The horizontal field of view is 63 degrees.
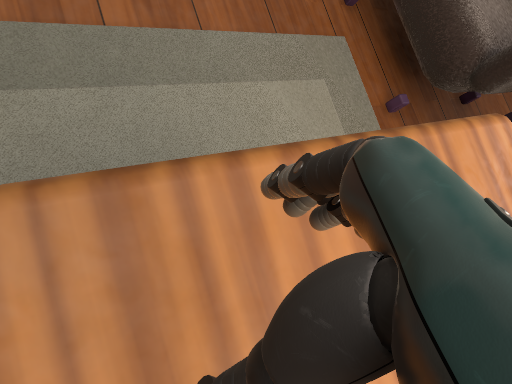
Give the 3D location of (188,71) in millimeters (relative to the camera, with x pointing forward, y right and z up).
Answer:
(1335, -216, 385)

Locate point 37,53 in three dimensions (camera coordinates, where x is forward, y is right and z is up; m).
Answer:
(1.107, -0.580, 0.367)

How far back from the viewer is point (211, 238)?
30.4 cm

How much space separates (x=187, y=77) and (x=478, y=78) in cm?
104.1

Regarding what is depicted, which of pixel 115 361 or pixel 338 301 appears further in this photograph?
pixel 115 361

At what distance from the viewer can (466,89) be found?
163.1 centimetres

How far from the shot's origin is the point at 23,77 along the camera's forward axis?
3.510 ft

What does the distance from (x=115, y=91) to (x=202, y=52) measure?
1.147ft

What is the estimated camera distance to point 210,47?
141.0 cm

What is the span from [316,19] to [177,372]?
5.771 feet

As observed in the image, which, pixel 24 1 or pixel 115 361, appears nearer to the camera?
pixel 115 361

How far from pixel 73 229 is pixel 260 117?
3.944 feet

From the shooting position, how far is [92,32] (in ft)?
3.958

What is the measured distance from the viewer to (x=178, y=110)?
49.88 inches

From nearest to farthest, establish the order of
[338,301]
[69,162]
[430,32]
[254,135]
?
[338,301]
[69,162]
[254,135]
[430,32]

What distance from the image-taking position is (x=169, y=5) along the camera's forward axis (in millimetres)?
1403

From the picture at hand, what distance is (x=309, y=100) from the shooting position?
156.7 cm

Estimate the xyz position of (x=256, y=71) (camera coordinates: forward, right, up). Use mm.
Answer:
(1482, 2, 428)

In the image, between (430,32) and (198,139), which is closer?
(198,139)

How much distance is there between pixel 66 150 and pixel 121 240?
89.7 centimetres

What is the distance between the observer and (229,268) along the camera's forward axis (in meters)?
0.304

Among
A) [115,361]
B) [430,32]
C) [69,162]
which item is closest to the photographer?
[115,361]

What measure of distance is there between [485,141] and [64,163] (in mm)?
933
